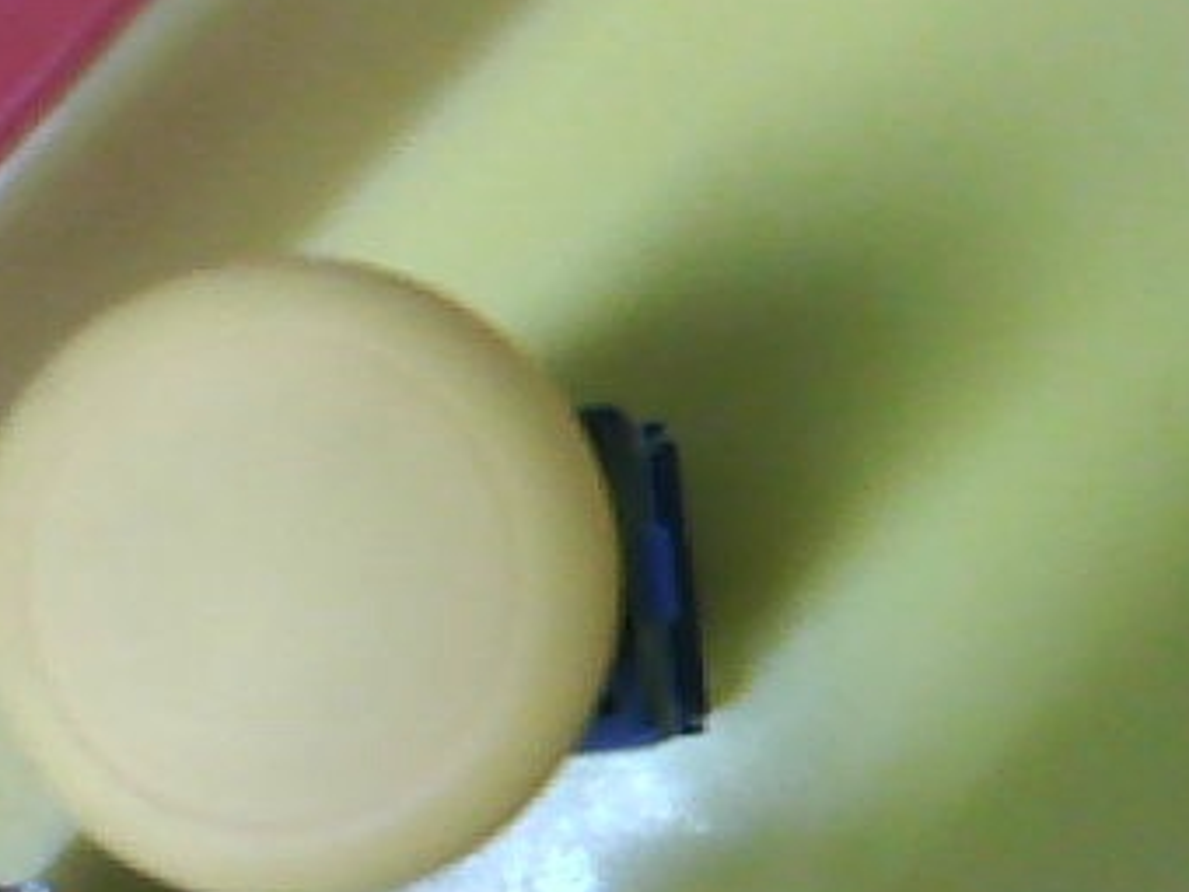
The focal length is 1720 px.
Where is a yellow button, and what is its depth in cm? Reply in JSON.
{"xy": [298, 568], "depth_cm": 10.1}
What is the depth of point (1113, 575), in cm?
17.6
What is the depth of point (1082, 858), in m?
0.18
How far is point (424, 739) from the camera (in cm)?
10.1
